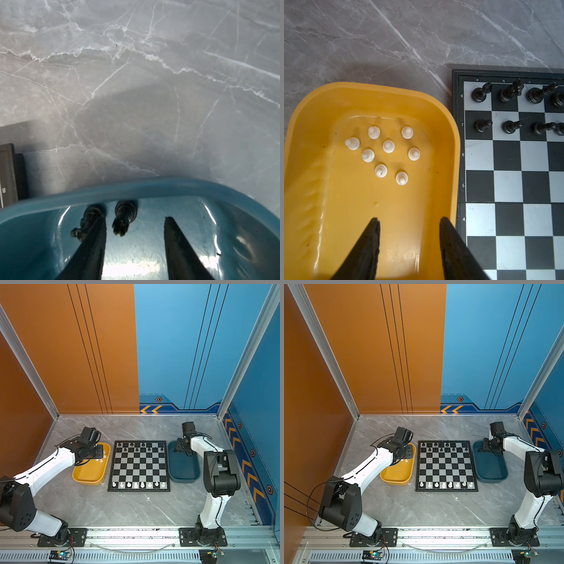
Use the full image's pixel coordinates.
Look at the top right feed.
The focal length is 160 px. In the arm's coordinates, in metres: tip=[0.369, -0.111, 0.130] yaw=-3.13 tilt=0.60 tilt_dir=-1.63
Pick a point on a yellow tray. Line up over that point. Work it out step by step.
Yellow tray: at (308, 170)
Going straight down, the gripper lands at: (404, 191)
Gap right in the image ≈ -0.107 m
Gap up in the image ≈ 0.028 m
Image right, in the arm's axes = (cos(yaw), sin(yaw)) = (cos(-3.13), sin(-3.13)) = (-1.000, -0.012)
Image up, in the arm's axes = (-sin(yaw), cos(yaw)) = (0.012, -1.000)
Move = gap right × image right + gap up × image up = -0.107 × (-1.000, -0.012) + 0.028 × (0.012, -1.000) = (0.107, -0.027) m
Target = tip + move = (0.369, -0.111) + (0.107, -0.027) = (0.476, -0.138) m
Distance to move = √(0.107² + (-0.027)²) = 0.110 m
Lined up to begin with (within 0.02 m)? 0.110 ≥ 0.02, so no
